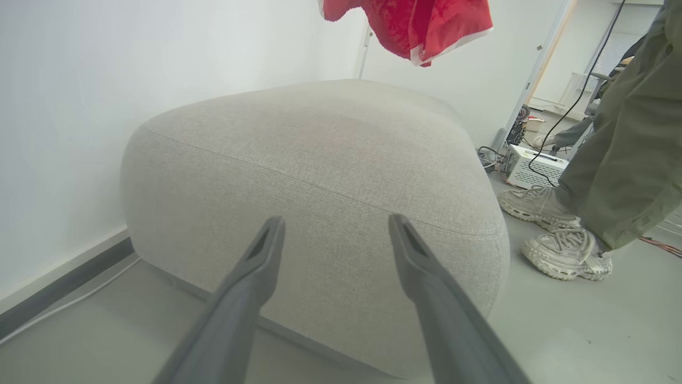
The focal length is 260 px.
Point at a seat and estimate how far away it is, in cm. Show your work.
Location: (320, 160)
Opposite edges: (124, 150), (509, 266)
Span in the image = sqrt((509 - 124)**2 + (266 - 150)**2) = 402 px
Physical span ~ 52.4 cm
Depth = focal length * physical span / span in the image = 260 * 52.4 / 402 = 33.9 cm
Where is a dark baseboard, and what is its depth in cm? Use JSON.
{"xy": [65, 280], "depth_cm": 44.0}
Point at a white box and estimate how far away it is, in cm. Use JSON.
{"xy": [537, 165], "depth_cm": 128.8}
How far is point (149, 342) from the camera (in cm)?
41.6
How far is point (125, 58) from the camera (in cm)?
42.1
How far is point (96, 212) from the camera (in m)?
0.468
